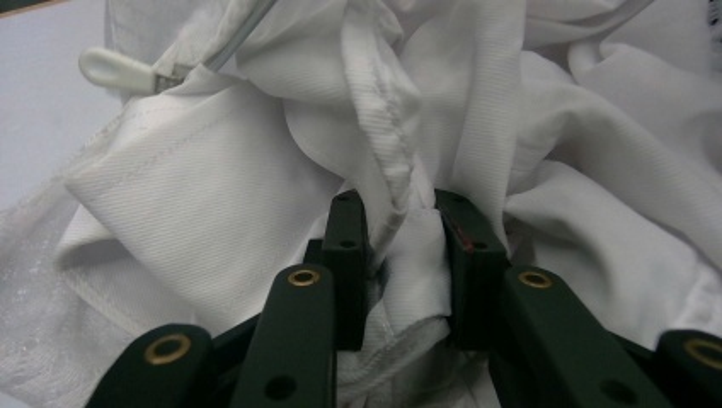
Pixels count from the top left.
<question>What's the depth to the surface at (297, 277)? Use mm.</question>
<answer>About 72 mm</answer>
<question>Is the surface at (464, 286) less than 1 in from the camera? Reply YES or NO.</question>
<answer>NO</answer>
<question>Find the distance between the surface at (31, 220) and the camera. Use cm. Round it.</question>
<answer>About 15 cm</answer>
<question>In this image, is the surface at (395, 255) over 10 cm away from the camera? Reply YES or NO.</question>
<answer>NO</answer>
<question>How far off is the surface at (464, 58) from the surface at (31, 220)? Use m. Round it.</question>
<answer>About 0.18 m</answer>
